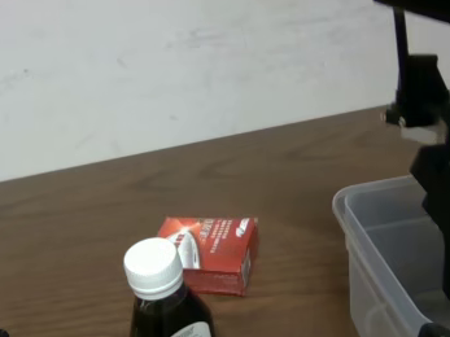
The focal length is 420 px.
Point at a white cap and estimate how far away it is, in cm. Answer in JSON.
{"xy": [152, 258], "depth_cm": 22.1}
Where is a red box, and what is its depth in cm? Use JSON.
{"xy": [215, 241], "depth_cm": 35.0}
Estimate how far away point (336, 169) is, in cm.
48.8
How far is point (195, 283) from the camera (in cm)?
34.1
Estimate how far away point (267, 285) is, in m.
0.345
